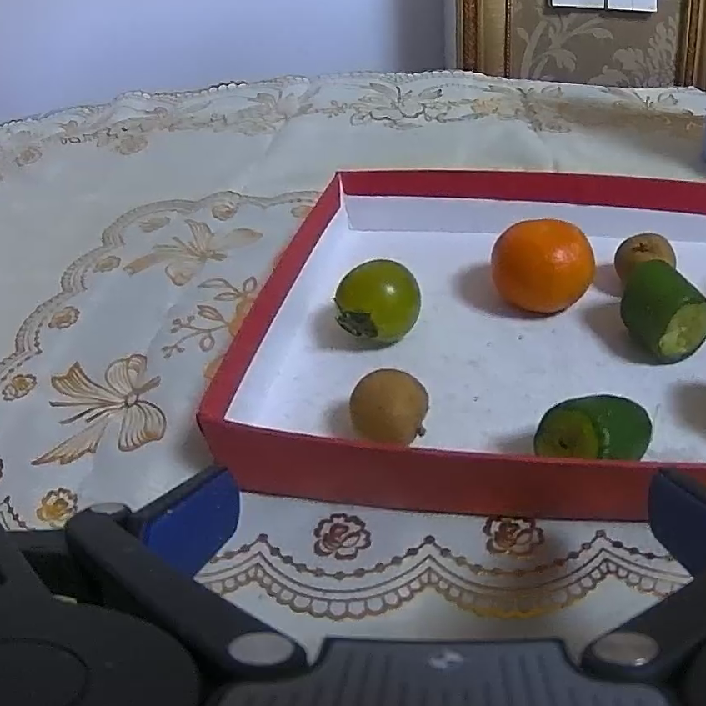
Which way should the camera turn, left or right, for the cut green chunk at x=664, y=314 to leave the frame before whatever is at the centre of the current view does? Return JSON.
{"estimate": "left"}
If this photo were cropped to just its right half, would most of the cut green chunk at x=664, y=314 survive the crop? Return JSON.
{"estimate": "yes"}
